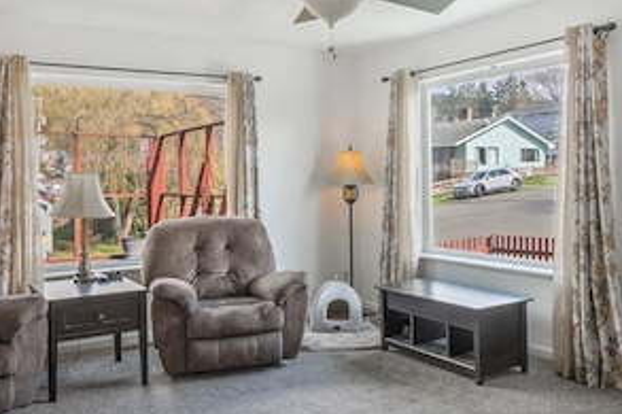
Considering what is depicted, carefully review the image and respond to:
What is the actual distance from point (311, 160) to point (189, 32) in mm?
1601

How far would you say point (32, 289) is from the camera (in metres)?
4.73

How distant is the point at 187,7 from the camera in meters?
4.68

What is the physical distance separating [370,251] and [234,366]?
2192 mm

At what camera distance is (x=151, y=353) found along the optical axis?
5.18 meters

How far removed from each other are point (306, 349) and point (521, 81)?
8.27 ft

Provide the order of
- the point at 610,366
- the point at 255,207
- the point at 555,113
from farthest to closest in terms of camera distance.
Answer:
the point at 255,207 → the point at 555,113 → the point at 610,366

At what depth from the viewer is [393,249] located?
230 inches

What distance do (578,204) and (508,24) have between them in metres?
1.50

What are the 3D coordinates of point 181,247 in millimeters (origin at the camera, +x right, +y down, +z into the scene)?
(-901, 275, 4980)

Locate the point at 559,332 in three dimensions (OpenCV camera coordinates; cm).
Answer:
(157, 78, 431)

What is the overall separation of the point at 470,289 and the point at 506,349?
0.62 meters

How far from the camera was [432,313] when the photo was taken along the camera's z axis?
4630 mm

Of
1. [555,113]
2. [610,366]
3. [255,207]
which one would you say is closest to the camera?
[610,366]

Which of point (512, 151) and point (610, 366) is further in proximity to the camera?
point (512, 151)

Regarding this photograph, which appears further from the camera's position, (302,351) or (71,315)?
(302,351)

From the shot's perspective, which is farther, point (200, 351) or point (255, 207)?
point (255, 207)

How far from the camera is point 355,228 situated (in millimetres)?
6544

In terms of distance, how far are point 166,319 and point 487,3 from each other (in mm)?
2951

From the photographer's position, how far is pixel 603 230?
13.1 feet

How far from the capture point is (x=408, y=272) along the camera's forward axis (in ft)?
18.9

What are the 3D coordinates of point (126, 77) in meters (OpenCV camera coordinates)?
(-1.43, -1.02, 5.44)

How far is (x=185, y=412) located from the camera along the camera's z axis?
12.7 ft
